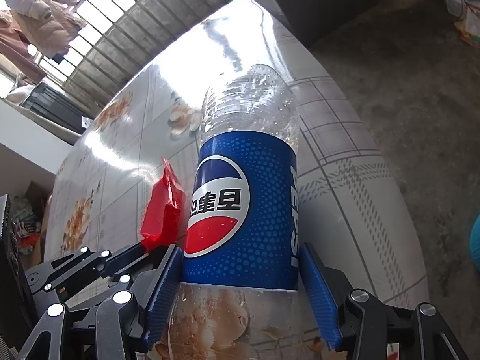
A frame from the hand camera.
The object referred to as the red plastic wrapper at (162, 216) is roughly 0.064 metres long.
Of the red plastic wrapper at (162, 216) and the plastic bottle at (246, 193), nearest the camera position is the plastic bottle.
